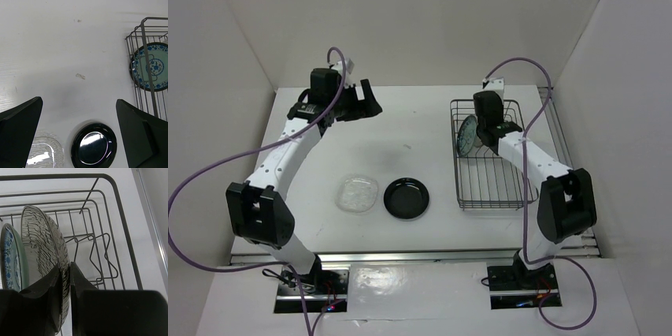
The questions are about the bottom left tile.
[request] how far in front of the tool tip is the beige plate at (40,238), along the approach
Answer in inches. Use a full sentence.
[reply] Looking down the gripper's axis, the fingertips are behind the beige plate at (40,238) by 1.5 inches.
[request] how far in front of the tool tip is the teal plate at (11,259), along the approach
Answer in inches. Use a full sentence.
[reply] Looking down the gripper's axis, the fingertips are behind the teal plate at (11,259) by 2.6 inches.
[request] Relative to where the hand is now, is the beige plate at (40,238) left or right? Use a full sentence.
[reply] From the hand's current position, the beige plate at (40,238) is to the left.
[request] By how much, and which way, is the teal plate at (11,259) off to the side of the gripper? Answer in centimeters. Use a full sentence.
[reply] Laterally, the teal plate at (11,259) lies away from the gripper tips by 10.3 centimeters left.
